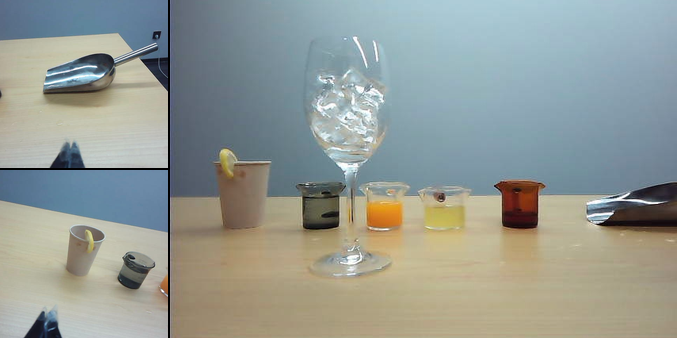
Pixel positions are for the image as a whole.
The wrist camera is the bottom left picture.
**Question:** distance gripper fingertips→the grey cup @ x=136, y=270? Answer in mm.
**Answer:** That's about 273 mm.

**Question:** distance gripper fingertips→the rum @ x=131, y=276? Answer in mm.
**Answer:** That's about 280 mm.

